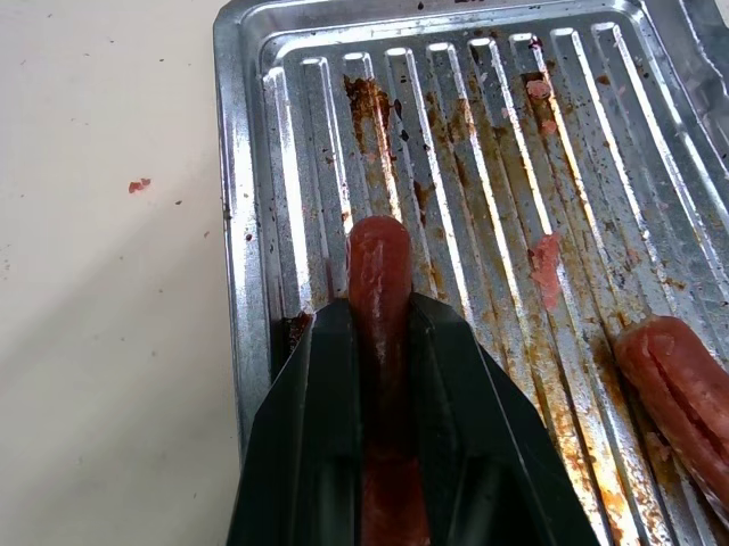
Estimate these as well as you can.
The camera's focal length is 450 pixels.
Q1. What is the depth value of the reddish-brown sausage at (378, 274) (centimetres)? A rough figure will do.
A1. 9

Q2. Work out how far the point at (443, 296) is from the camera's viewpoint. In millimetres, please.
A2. 112

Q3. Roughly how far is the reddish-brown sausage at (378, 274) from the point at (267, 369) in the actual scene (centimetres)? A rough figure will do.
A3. 3

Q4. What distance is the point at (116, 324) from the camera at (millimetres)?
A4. 112

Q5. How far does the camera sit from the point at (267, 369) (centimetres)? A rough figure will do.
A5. 10

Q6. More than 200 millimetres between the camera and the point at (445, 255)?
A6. no

